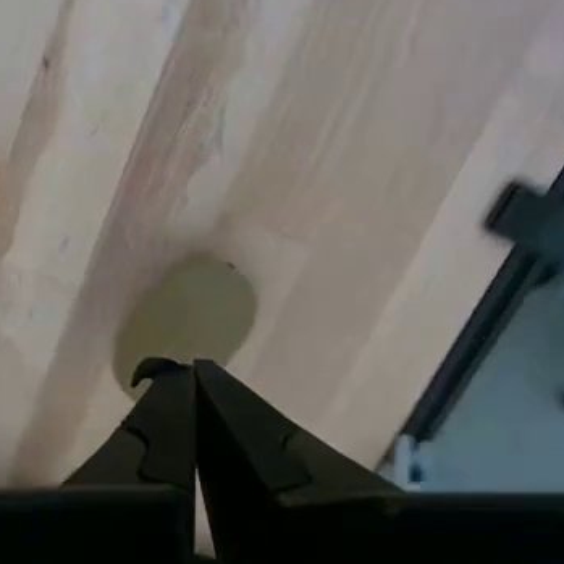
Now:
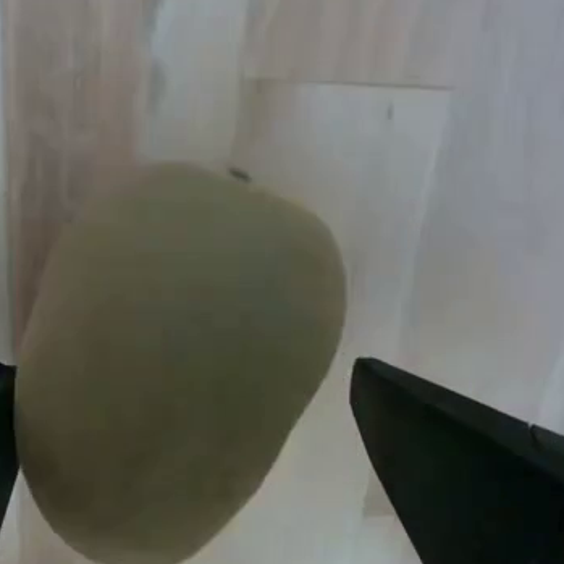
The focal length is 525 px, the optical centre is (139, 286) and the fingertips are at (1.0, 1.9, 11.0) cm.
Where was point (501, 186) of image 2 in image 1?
[326, 299]
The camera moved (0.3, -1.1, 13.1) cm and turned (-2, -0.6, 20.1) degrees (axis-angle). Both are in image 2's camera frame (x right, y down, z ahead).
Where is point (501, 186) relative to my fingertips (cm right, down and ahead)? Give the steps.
In image 1: (326, 299)
Lens distortion: small
Without the rotation = (326, 299) rotated by (2, 0.6, -20.1) degrees = (322, 215)
Shift in x = 322 − 501 = -179 px
Pixels from centre = 322 − 139 = 183 px
Depth = (focal length × move right − pixels from centre × move ahead) / shift = (525 × 0.3 − 183 × 13.1) / (-179) = (157.5 − 2397.3) / (-179) = -2239.8 / (-179) = 12.5 cm
Right of the camera = (x − centre x) × depth / focal length = (501 − 139) × 12.5 / 525 = 8.6 cm
Down from the camera = (y − centre y) × depth / focal length = (186 − 286) × 12.5 / 525 = -2.4 cm
Offset = (right, down, depth) − fingertips = (8.6, -2.4, 12.5) − (1.0, 1.9, 11.0) = (7.6, -4.3, 1.5) cm
If I closed now, would that point be between the fingertips? no
